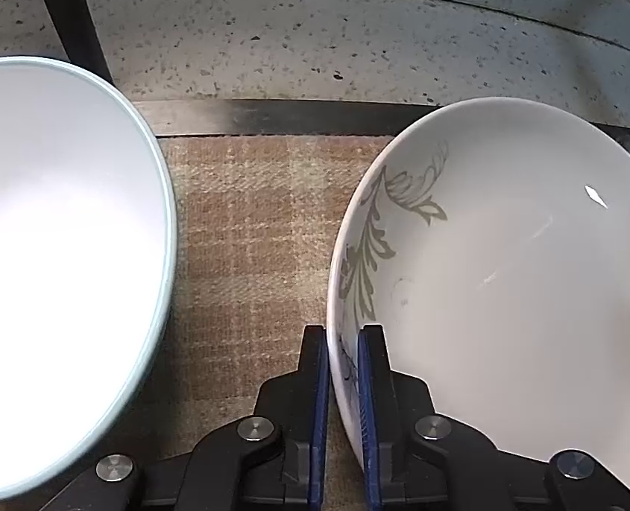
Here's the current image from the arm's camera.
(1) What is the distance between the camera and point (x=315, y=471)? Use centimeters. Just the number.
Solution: 7.4
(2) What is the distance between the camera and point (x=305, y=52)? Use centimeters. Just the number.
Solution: 23.1
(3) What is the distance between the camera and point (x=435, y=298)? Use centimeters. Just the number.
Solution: 14.3
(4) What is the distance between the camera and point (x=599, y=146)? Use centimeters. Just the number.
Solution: 15.3
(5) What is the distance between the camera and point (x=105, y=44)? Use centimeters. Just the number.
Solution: 21.0
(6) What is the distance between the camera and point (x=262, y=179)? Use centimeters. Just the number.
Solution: 16.3
